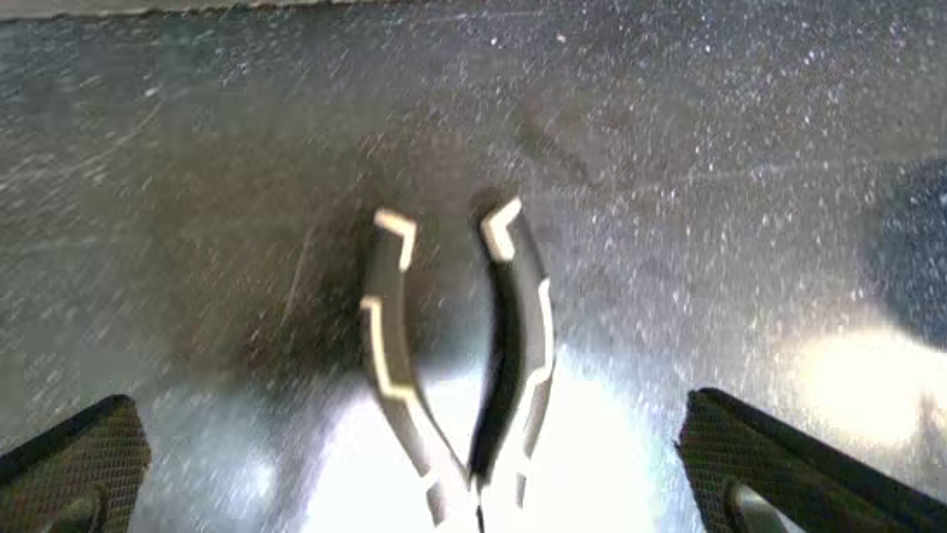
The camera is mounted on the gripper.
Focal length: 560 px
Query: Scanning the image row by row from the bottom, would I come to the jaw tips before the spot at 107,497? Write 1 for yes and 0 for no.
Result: 0
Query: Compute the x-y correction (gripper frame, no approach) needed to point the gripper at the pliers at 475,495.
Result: right 1.9 cm / down 7.2 cm
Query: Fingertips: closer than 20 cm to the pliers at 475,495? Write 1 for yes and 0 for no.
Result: 1
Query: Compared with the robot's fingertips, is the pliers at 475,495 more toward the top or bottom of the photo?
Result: bottom
